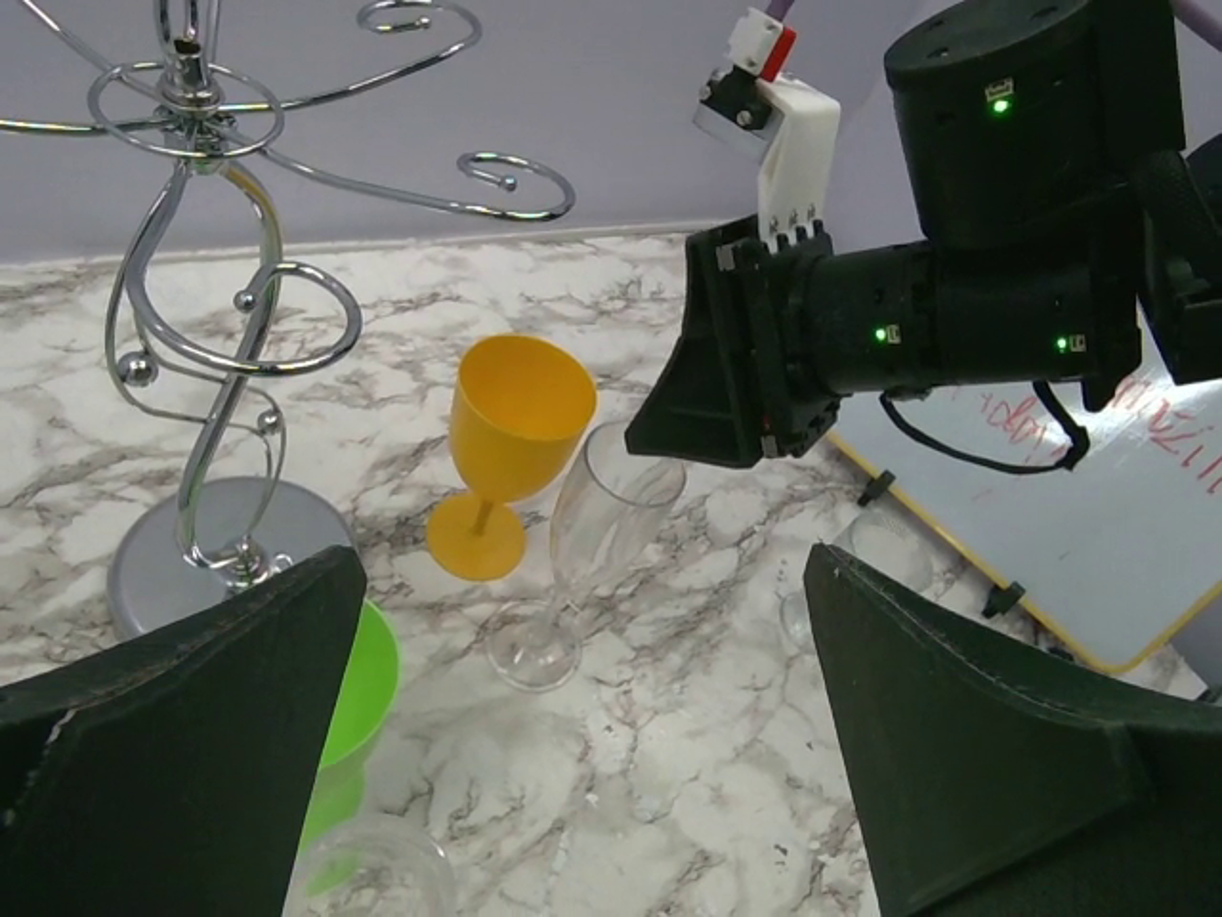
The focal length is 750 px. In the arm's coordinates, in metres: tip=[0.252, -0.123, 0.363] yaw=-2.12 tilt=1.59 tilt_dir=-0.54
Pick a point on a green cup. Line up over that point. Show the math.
Green cup: at (371, 677)
Going straight down, the gripper lands at: (394, 907)
Gap right in the image ≈ -0.037 m
Gap up in the image ≈ 0.057 m
Image right, in the arm's axes = (cos(yaw), sin(yaw)) = (cos(-2.12), sin(-2.12)) = (-0.522, -0.853)
Image up, in the arm's axes = (-sin(yaw), cos(yaw)) = (0.853, -0.522)
Move = gap right * image right + gap up * image up = -0.037 * (-0.522, -0.853) + 0.057 * (0.853, -0.522) = (0.068, 0.002) m
New position = tip + move = (0.252, -0.123) + (0.068, 0.002) = (0.320, -0.121) m
Length of the move = sqrt(0.068^2 + 0.002^2) = 0.068 m
Lined up before moving (within 0.02 m)? 0.068 >= 0.02, so no
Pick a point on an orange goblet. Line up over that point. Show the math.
Orange goblet: at (524, 396)
Going straight down, the gripper lands at: (394, 907)
Gap right in the image ≈ 0.016 m
Gap up in the image ≈ 0.267 m
Image right, in the arm's axes = (cos(yaw), sin(yaw)) = (cos(-2.12), sin(-2.12)) = (-0.522, -0.853)
Image up, in the arm's axes = (-sin(yaw), cos(yaw)) = (0.853, -0.522)
Move = gap right * image right + gap up * image up = 0.016 * (-0.522, -0.853) + 0.267 * (0.853, -0.522) = (0.219, -0.153) m
New position = tip + move = (0.252, -0.123) + (0.219, -0.153) = (0.471, -0.276) m
Length of the move = sqrt(0.219^2 + (-0.153)^2) = 0.267 m
Lined up before moving (within 0.02 m)? 0.267 >= 0.02, so no
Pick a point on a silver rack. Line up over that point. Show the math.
Silver rack: at (256, 524)
Going straight down, the gripper lands at: (394, 907)
Gap right in the image ≈ -0.130 m
Gap up in the image ≈ 0.205 m
Image right, in the arm's axes = (cos(yaw), sin(yaw)) = (cos(-2.12), sin(-2.12)) = (-0.522, -0.853)
Image up, in the arm's axes = (-sin(yaw), cos(yaw)) = (0.853, -0.522)
Move = gap right * image right + gap up * image up = -0.130 * (-0.522, -0.853) + 0.205 * (0.853, -0.522) = (0.243, 0.004) m
New position = tip + move = (0.252, -0.123) + (0.243, 0.004) = (0.495, -0.119) m
Length of the move = sqrt(0.243^2 + 0.004^2) = 0.243 m
Lined up before moving (within 0.02 m)? 0.243 >= 0.02, so no
